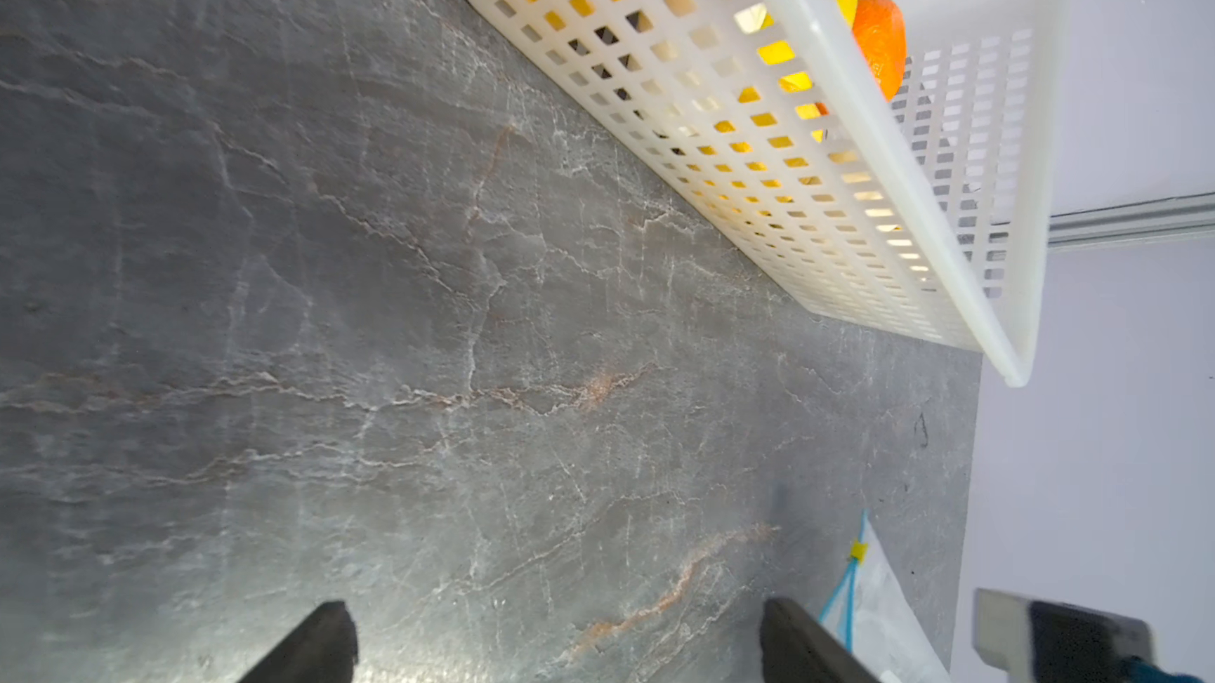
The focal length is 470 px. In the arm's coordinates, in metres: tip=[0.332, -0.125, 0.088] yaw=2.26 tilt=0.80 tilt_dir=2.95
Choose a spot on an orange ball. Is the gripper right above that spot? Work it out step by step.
Orange ball: at (880, 26)
Spot straight below the gripper: (399, 531)
Error right in the picture ≈ 0.236 m
Error up in the picture ≈ 0.219 m
Picture right, in the arm's axes = (cos(yaw), sin(yaw)) = (cos(2.26), sin(2.26)) = (-0.636, 0.772)
Picture up, in the arm's axes = (-sin(yaw), cos(yaw)) = (-0.772, -0.636)
Move = error right · picture right + error up · picture up = 0.236 · (-0.636, 0.772) + 0.219 · (-0.772, -0.636) = (-0.319, 0.043) m
New position = tip + move = (0.332, -0.125) + (-0.319, 0.043) = (0.013, -0.082) m
Length of the move = √((-0.319)² + 0.043²) = 0.322 m
Lined up (within 0.02 m)? 0.322 ≥ 0.02, so no
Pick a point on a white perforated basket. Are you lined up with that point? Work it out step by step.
White perforated basket: at (880, 228)
Spot straight below the gripper: (399, 531)
Error right in the picture ≈ 0.132 m
Error up in the picture ≈ 0.094 m
Picture right, in the arm's axes = (cos(yaw), sin(yaw)) = (cos(2.26), sin(2.26)) = (-0.636, 0.772)
Picture up, in the arm's axes = (-sin(yaw), cos(yaw)) = (-0.772, -0.636)
Move = error right · picture right + error up · picture up = 0.132 · (-0.636, 0.772) + 0.094 · (-0.772, -0.636) = (-0.157, 0.042) m
New position = tip + move = (0.332, -0.125) + (-0.157, 0.042) = (0.175, -0.083) m
Length of the move = √((-0.157)² + 0.042²) = 0.163 m
Lined up (within 0.02 m)? 0.163 ≥ 0.02, so no
